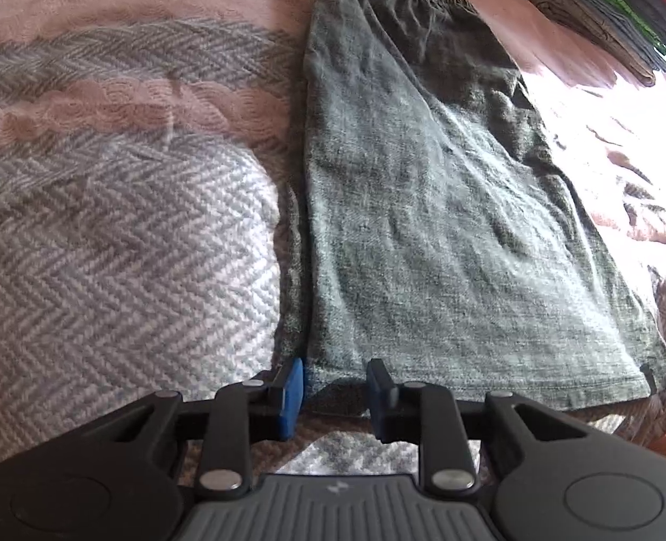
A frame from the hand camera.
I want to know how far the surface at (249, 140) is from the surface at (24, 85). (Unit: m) A straight line from the surface at (249, 140) to the surface at (24, 85) would be 0.161 meters long.
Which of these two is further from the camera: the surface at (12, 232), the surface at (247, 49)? When the surface at (12, 232) and the surface at (247, 49) are compared by camera distance, the farther is the surface at (247, 49).
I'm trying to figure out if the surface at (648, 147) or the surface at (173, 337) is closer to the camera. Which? Of the surface at (648, 147) and the surface at (173, 337), the one in front from the camera's view is the surface at (173, 337).
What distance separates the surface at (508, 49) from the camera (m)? Seen from the camera, the surface at (508, 49) lies at a depth of 0.345 meters.
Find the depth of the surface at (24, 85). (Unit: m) In this image, the depth of the surface at (24, 85) is roughly 0.169 meters.
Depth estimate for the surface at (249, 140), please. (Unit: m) The distance between the lens and the surface at (249, 140) is 0.195 meters.
